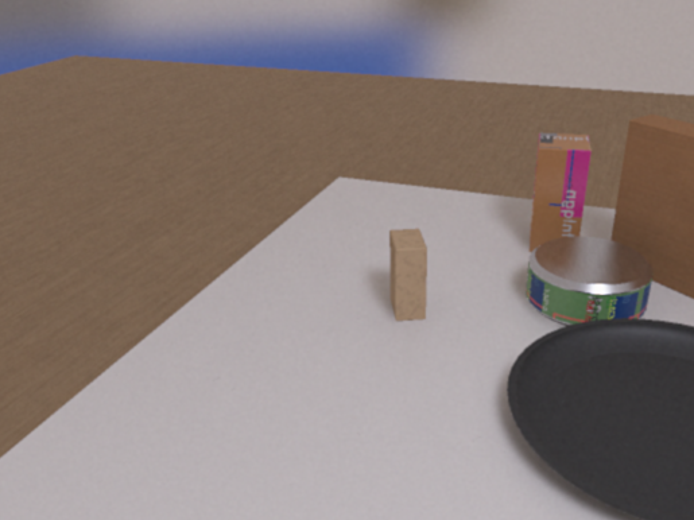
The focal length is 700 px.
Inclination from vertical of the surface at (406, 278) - 0 degrees
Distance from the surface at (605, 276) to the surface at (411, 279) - 130 millimetres
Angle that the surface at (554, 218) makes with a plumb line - 0 degrees
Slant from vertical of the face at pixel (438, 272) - 90 degrees
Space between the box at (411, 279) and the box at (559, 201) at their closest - 121 millimetres
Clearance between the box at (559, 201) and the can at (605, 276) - 34 millimetres
